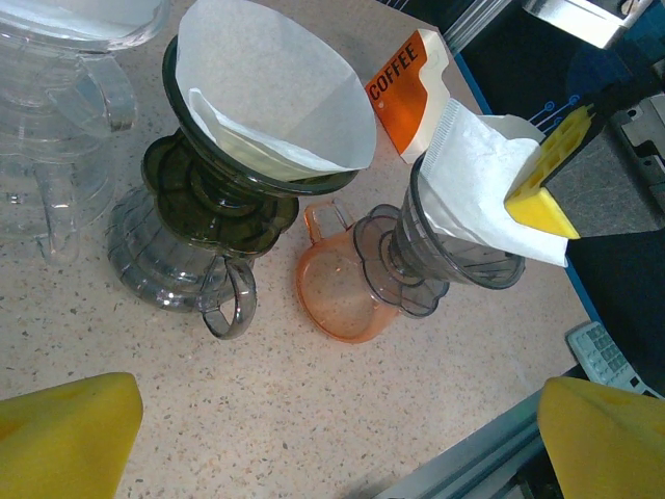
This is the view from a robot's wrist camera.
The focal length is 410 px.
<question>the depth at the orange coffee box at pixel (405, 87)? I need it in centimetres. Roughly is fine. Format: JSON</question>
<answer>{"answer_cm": 53}</answer>
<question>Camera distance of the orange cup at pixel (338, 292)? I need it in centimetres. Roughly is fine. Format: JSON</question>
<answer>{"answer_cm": 39}</answer>
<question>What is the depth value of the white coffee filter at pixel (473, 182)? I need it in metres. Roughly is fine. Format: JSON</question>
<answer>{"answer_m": 0.23}</answer>
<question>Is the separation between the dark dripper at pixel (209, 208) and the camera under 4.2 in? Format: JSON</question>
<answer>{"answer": false}</answer>
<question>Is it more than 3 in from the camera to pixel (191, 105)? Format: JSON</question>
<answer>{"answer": true}</answer>
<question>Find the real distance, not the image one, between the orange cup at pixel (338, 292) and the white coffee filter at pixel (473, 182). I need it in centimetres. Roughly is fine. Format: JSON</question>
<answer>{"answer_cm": 19}</answer>
